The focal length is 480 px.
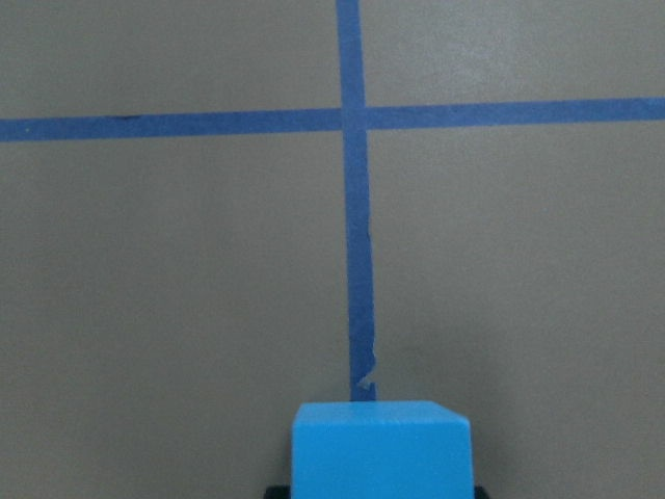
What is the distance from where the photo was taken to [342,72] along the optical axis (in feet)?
0.68

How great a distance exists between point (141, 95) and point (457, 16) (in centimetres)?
14.3

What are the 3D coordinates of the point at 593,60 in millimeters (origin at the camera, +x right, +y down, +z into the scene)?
(113, -81, 207)

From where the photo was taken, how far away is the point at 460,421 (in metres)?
0.13

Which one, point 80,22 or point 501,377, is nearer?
point 501,377

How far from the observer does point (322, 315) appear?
0.619ft

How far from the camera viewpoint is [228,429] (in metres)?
0.18

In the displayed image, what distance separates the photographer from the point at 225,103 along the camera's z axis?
207 mm

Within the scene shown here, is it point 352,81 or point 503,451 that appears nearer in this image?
point 503,451

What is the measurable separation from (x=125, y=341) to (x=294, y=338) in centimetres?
6.7

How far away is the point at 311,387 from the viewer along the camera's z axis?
0.18m

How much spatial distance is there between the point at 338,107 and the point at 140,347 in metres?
0.13

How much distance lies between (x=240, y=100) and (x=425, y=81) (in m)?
0.08

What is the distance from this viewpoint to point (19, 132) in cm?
20.6

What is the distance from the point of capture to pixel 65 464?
0.18m

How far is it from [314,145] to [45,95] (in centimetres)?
12.1

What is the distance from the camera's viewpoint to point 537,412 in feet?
0.59

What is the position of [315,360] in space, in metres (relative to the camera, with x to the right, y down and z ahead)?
(-0.007, 0.043, 0.185)

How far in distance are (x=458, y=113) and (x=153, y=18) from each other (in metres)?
0.14

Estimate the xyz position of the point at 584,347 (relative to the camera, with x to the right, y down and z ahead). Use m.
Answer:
(0.097, 0.038, 0.184)

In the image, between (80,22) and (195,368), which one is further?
(80,22)
